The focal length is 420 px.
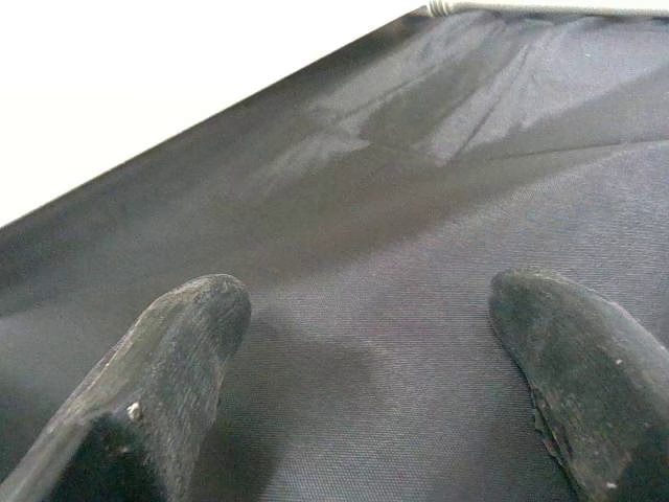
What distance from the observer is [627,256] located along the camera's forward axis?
0.115m

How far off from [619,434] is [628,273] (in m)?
0.066

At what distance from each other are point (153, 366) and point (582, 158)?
147 mm

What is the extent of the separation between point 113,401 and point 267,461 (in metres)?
0.054

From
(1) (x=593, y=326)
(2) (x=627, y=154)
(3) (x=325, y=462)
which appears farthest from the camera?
(2) (x=627, y=154)

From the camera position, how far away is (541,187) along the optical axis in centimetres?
13.6

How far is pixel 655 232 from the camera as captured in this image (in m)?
0.118

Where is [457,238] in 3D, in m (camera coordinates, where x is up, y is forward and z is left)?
(0.001, 0.132, -0.039)

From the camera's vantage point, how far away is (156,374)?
0.062 m

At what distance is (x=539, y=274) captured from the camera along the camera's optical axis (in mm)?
86

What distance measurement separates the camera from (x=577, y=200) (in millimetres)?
130

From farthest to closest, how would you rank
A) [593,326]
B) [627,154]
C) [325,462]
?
[627,154]
[325,462]
[593,326]

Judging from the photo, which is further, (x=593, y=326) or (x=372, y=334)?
(x=372, y=334)

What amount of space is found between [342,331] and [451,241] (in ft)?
0.147

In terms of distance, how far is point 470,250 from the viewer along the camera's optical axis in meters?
0.129

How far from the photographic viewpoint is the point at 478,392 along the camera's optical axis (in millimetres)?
101

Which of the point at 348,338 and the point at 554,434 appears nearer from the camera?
the point at 554,434

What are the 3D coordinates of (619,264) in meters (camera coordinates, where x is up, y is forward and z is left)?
(-0.006, 0.114, -0.078)

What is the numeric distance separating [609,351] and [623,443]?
0.013m

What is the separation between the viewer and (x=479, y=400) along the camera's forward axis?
10.0 centimetres

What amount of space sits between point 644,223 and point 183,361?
0.128 m

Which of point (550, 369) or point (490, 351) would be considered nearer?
point (550, 369)

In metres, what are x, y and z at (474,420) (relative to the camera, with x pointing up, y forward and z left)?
(-0.041, 0.097, -0.032)
